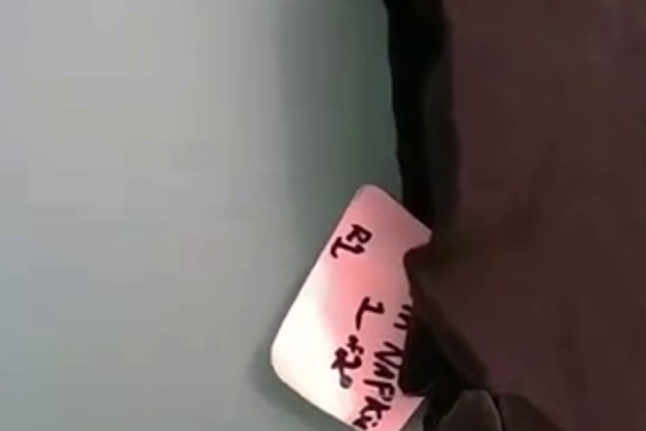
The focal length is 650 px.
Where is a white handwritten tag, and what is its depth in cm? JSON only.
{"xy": [354, 339], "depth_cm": 14.8}
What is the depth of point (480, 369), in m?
0.153
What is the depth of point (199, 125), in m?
0.134
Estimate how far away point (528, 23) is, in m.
0.173
